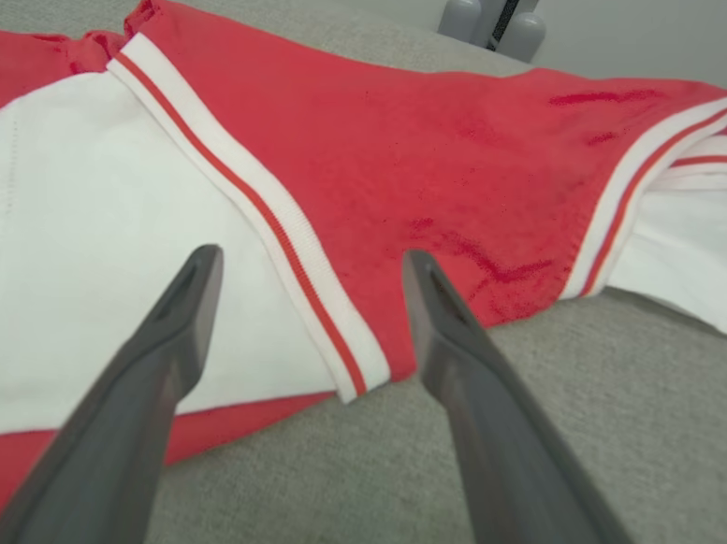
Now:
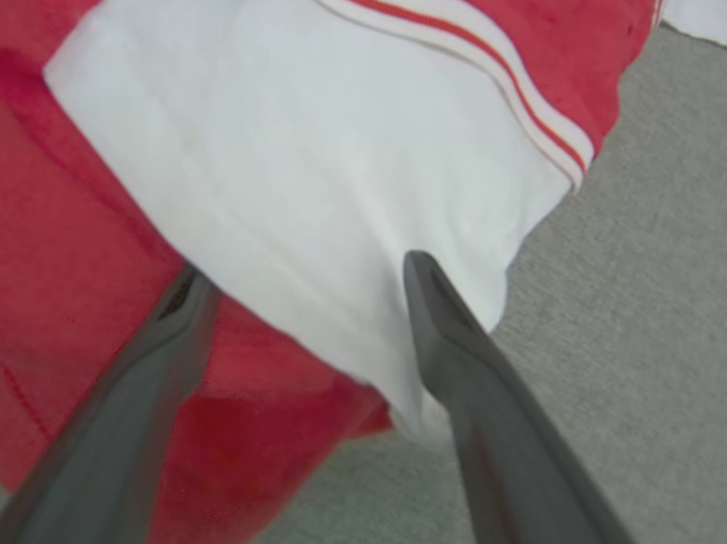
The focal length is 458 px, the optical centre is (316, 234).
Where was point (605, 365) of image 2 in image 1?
out of view
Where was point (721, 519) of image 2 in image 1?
out of view
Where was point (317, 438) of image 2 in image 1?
out of view
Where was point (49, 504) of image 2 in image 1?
on the gripper
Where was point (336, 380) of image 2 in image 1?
out of view
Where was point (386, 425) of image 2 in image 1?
out of view
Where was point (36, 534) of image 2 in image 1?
on the gripper
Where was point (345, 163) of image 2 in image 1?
out of view
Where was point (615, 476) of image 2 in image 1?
out of view
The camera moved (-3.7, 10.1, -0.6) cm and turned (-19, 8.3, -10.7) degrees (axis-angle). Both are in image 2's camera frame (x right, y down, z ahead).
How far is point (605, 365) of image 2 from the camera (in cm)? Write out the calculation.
In image 1: out of view, so can't triangulate
Depth ≈ 15.1 cm
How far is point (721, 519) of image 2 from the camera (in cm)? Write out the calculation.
In image 1: out of view, so can't triangulate
Depth ≈ 15.7 cm
